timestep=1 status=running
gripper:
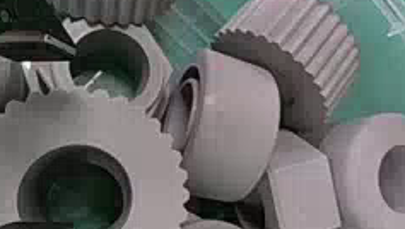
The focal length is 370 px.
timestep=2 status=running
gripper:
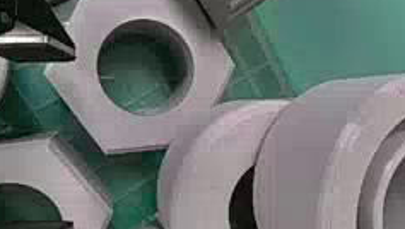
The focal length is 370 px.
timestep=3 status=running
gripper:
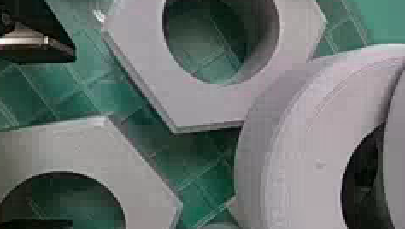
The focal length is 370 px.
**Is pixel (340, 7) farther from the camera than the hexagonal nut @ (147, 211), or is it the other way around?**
pixel (340, 7)

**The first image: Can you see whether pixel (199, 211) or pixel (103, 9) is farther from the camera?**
pixel (199, 211)

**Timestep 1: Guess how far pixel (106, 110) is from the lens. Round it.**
roughly 18 centimetres

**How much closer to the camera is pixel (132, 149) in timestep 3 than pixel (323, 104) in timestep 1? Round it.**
5 centimetres

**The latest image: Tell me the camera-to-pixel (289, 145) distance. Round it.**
roughly 14 centimetres

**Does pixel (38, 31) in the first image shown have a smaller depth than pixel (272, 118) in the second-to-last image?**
yes

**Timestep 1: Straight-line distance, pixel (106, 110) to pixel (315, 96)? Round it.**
roughly 14 centimetres

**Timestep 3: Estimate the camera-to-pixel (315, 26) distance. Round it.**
roughly 21 centimetres

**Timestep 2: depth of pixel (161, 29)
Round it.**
roughly 22 centimetres

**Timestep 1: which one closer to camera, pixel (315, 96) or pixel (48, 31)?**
pixel (48, 31)

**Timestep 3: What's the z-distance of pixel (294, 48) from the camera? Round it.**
roughly 21 centimetres

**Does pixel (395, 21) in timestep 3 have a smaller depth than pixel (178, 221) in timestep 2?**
no

